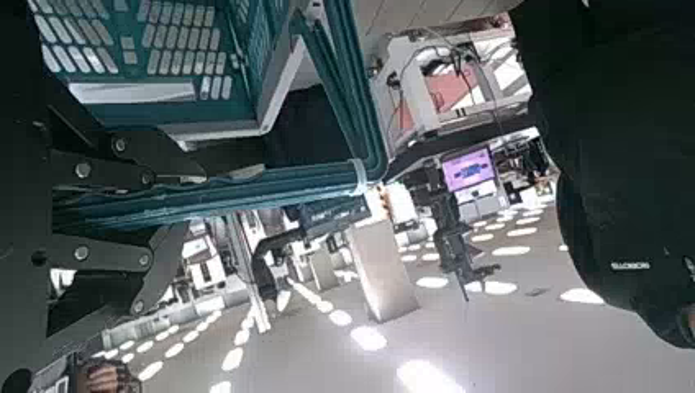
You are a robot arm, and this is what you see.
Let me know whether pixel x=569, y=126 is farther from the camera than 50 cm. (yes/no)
yes
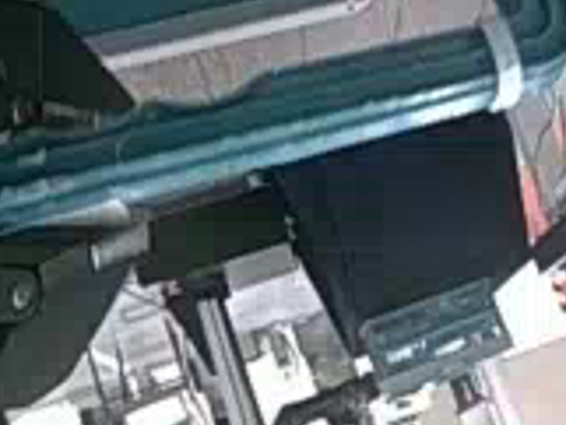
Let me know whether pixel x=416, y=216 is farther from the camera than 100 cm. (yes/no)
yes
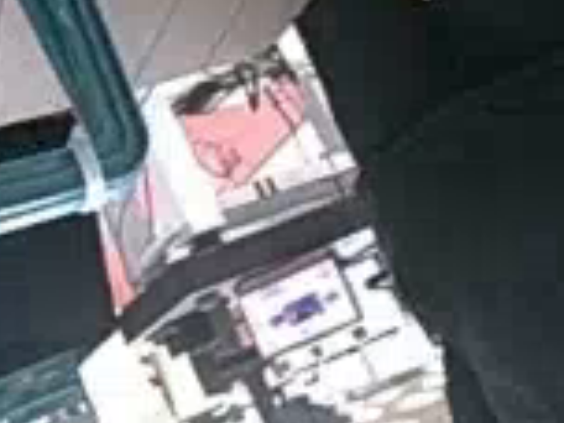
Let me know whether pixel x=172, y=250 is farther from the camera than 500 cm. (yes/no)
no
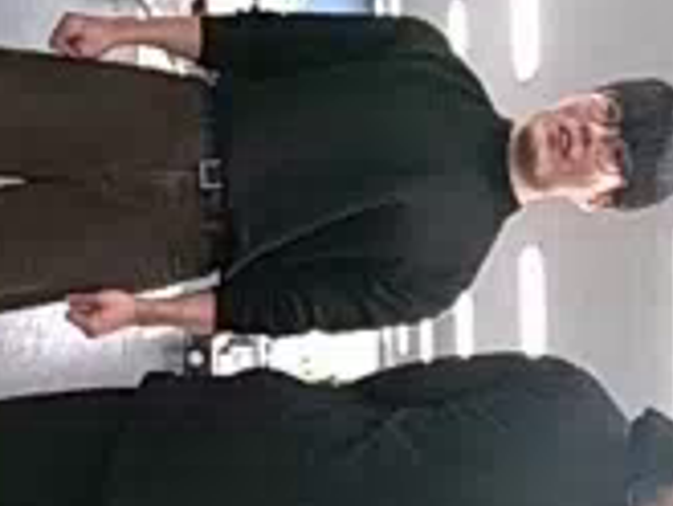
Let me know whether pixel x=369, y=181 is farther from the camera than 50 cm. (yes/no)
yes
